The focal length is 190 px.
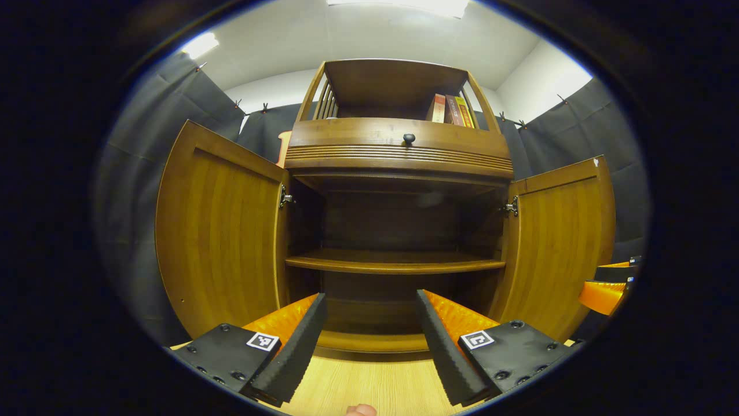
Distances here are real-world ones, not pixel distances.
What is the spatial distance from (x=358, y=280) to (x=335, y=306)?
17.8 cm

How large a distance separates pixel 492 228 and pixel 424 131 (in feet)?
1.162

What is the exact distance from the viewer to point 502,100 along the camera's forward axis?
1.184 m

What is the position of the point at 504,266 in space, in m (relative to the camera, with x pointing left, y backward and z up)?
(-0.335, -0.350, -0.164)

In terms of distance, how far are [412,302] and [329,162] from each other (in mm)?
699

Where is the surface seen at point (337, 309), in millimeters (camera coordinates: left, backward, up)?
(132, -649, -474)

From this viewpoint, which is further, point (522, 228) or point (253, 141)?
point (253, 141)

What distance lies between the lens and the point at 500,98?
3.914 ft

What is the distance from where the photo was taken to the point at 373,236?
712mm

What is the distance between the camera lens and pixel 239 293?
222 mm

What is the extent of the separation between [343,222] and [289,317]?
628 mm

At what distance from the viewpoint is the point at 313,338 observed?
0.287 feet

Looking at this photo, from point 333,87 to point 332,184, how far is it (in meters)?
0.575

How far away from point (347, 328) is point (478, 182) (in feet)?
2.109

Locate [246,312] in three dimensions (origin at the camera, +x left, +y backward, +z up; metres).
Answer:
(0.219, -0.225, -0.209)

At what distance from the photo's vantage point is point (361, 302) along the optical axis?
0.690 m

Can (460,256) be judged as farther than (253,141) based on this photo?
No

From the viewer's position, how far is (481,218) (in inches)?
20.43

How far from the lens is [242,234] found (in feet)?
0.828

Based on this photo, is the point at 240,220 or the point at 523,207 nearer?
the point at 240,220

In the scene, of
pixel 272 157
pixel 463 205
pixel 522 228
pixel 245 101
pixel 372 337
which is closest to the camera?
pixel 522 228

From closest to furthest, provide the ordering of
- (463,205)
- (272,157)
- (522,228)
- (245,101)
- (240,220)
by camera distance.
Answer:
(240,220), (522,228), (463,205), (272,157), (245,101)

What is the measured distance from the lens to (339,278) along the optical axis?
69.7cm
